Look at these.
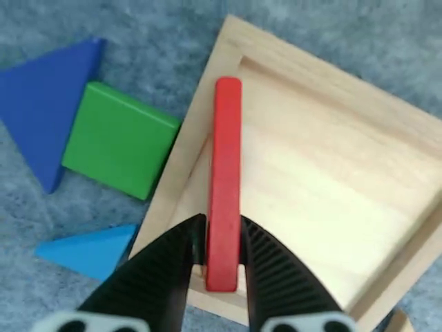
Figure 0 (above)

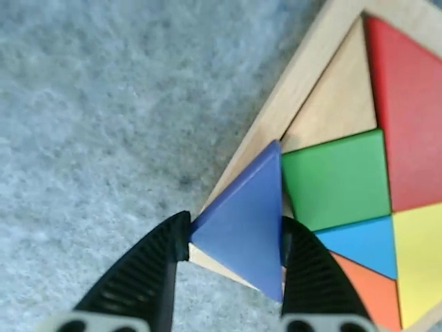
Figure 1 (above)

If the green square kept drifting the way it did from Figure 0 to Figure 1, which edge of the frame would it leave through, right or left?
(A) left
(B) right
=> (B) right
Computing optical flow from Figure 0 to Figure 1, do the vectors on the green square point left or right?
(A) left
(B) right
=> (B) right
